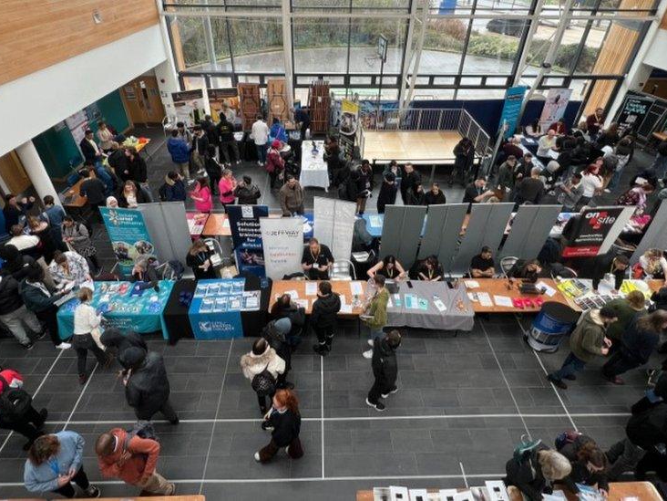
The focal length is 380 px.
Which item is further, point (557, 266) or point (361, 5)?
point (361, 5)

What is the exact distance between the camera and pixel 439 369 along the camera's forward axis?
635 centimetres

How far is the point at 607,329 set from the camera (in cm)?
588

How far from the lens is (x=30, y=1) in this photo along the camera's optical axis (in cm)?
718

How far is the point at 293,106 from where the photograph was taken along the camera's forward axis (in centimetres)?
1368

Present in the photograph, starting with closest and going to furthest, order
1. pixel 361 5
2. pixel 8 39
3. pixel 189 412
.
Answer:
pixel 189 412, pixel 8 39, pixel 361 5

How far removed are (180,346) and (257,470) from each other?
261 centimetres

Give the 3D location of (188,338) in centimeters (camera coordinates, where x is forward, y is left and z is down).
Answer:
(677, 257, 155)

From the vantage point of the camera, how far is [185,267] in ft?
25.7

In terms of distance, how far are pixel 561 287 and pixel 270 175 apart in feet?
26.9

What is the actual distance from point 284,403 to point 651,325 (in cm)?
482

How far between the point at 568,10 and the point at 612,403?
1163 cm

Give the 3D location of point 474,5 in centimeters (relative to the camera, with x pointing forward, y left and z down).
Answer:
(1230, -450, -784)

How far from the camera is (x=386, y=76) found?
1383 cm

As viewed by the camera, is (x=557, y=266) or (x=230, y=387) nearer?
(x=230, y=387)

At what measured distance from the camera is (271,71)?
13773 millimetres

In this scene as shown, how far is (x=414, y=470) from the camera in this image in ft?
16.6

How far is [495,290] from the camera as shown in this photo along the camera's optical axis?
6857 millimetres

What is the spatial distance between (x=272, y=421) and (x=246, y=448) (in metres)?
1.32

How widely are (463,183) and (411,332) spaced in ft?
22.1

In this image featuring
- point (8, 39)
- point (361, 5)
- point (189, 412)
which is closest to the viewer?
point (189, 412)

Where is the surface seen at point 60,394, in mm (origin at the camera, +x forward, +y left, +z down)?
(5888, 4211, 2221)
